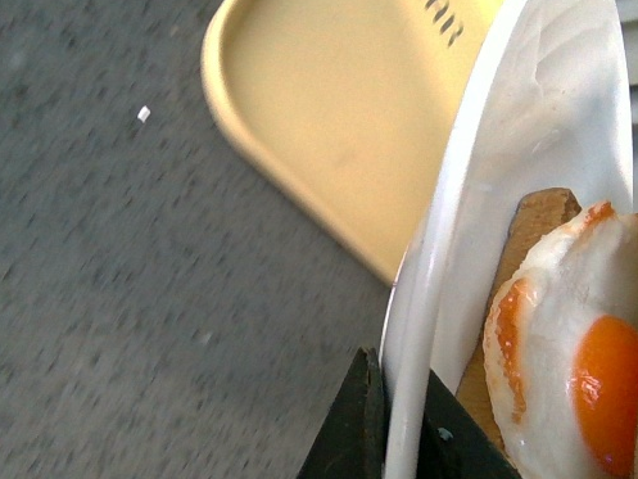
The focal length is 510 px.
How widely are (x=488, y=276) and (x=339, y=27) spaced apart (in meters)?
0.14

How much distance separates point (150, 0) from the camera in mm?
163

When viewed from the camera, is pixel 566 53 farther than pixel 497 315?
Yes

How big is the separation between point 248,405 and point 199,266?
0.05 m

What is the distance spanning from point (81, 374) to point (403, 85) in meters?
0.19

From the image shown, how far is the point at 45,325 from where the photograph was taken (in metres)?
0.14

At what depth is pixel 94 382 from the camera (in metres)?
0.14

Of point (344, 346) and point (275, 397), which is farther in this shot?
point (344, 346)

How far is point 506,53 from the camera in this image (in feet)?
0.27

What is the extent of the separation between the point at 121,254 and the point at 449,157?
0.354 ft

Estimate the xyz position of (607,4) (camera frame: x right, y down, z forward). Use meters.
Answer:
(0.073, -0.059, 0.128)

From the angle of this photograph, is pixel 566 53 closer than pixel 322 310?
Yes

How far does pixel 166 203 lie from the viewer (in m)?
0.16

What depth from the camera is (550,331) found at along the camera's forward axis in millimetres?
112

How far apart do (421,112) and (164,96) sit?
145 millimetres

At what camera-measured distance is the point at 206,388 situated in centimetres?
16.6

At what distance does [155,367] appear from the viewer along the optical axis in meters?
0.15

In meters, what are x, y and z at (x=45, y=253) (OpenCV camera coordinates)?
(-0.072, 0.004, 0.136)

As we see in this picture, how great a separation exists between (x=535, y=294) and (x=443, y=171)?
5.4cm

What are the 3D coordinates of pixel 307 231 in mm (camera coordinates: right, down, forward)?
(-4, -3, 203)

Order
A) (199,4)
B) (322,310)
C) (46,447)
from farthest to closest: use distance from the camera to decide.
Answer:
(322,310)
(199,4)
(46,447)

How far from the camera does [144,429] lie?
151 millimetres

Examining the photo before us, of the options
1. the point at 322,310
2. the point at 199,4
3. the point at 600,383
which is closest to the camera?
the point at 600,383
